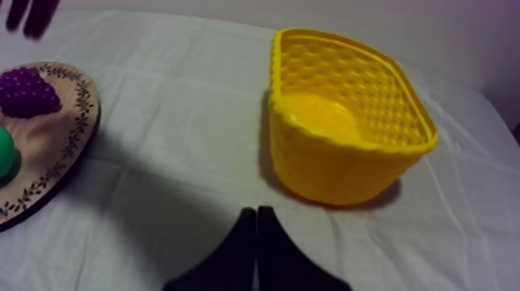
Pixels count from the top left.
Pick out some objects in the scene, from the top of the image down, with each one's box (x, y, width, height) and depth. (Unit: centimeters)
- yellow plastic basket: [269, 29, 169, 176], 42.4 cm
- wooden plate: [0, 63, 100, 167], 27.5 cm
- purple toy grapes: [0, 68, 61, 50], 28.0 cm

